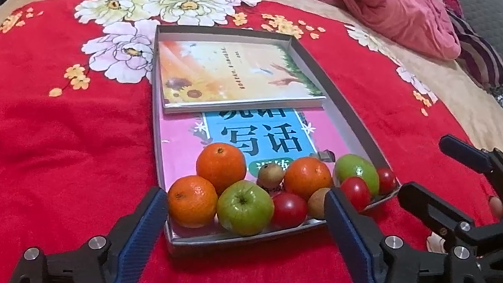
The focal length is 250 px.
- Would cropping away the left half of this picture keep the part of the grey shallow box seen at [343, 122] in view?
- Yes
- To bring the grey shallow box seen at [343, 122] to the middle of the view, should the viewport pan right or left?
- Right
